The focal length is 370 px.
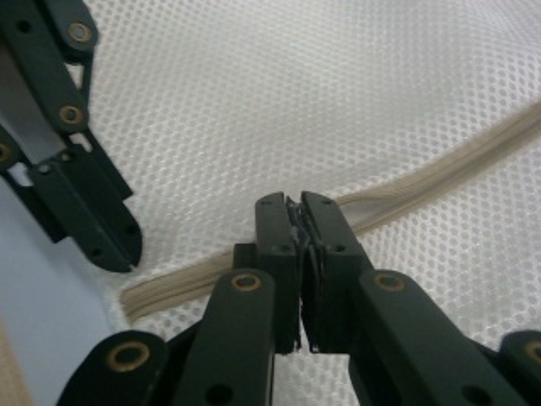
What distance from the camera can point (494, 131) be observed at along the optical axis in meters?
0.15

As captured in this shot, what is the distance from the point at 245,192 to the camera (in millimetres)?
120

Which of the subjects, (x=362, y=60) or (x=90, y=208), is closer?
(x=90, y=208)

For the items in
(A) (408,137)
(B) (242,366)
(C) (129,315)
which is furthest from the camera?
(A) (408,137)

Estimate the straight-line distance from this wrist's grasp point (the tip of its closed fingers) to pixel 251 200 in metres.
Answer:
0.01

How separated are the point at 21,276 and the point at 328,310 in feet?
0.36

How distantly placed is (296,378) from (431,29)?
6.40 inches

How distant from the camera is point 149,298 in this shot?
92 millimetres

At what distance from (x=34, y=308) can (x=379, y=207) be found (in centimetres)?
12.0

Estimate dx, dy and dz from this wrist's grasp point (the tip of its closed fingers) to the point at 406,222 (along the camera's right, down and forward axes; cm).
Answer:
(3.7, 0.0, 0.6)

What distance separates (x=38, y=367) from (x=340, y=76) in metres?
0.16

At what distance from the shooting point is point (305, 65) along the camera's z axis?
0.538 feet

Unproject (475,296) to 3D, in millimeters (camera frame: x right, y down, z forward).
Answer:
(60, 27, 108)

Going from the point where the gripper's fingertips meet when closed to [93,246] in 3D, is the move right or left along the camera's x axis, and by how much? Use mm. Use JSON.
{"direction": "left", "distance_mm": 55}

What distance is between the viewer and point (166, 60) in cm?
15.5

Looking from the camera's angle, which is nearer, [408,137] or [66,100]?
[66,100]

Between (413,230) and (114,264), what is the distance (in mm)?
90

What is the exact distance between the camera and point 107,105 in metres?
0.14

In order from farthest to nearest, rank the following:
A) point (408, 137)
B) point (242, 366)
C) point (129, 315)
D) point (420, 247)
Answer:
point (408, 137)
point (420, 247)
point (129, 315)
point (242, 366)

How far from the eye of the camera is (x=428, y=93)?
15.7 centimetres

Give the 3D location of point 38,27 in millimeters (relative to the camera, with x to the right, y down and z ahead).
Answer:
(-58, -44, 90)

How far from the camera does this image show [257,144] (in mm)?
145

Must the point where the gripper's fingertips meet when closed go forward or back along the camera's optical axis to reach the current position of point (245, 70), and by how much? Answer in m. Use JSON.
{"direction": "forward", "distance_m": 0.047}

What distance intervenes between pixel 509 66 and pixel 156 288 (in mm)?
168

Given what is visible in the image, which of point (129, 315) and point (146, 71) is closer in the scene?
point (129, 315)

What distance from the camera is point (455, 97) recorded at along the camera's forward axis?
155 millimetres

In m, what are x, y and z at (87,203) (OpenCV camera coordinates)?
(-0.050, 0.000, 0.099)
